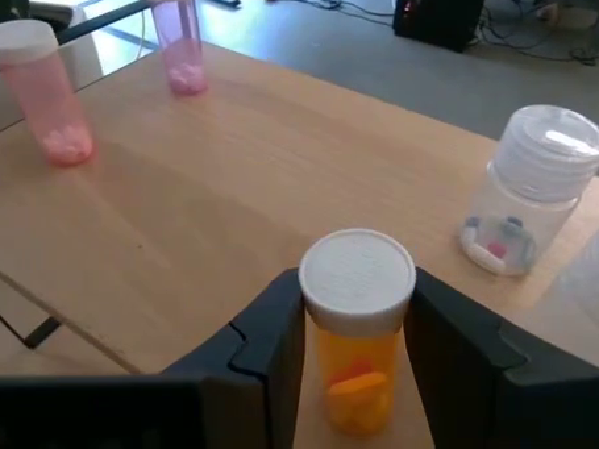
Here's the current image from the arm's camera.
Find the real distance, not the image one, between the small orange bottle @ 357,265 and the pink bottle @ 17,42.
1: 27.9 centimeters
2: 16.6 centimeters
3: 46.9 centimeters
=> 2: 16.6 centimeters
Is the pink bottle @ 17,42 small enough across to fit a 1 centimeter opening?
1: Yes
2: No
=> 2: No
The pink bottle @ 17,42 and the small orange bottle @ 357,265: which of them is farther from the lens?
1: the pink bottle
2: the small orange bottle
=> 1: the pink bottle
